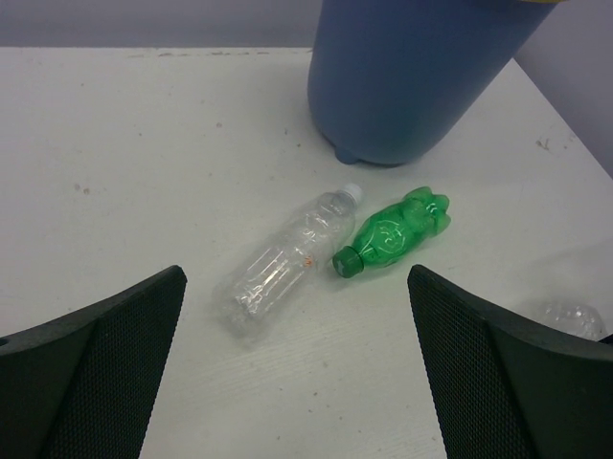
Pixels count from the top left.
claw tip to the bin near (412,76) distance - 11.9 inches
